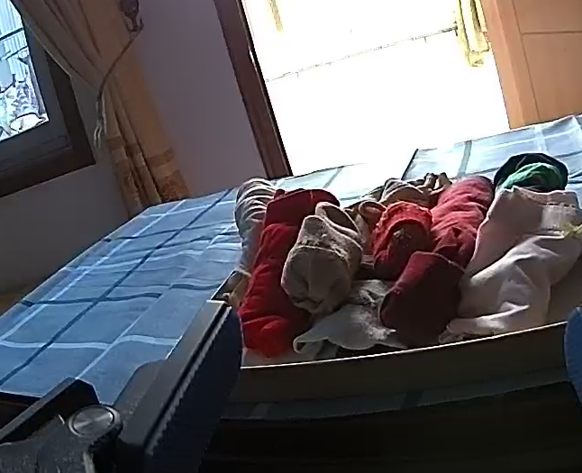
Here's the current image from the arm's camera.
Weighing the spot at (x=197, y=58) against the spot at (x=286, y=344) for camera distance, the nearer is the spot at (x=286, y=344).
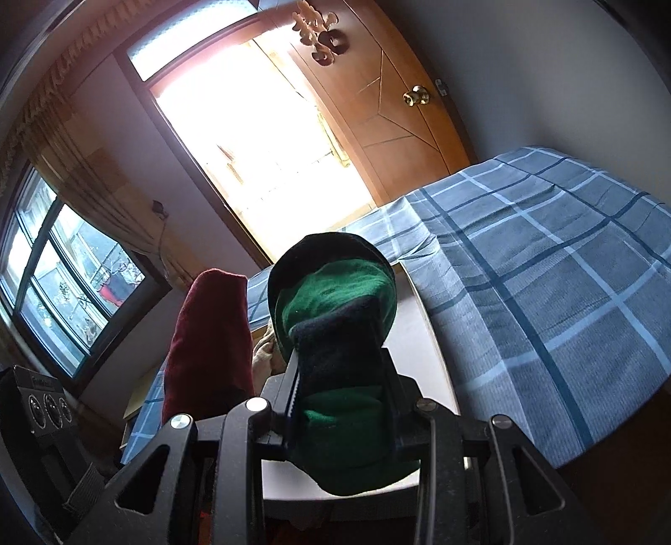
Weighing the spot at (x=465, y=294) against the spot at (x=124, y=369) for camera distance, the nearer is the spot at (x=465, y=294).
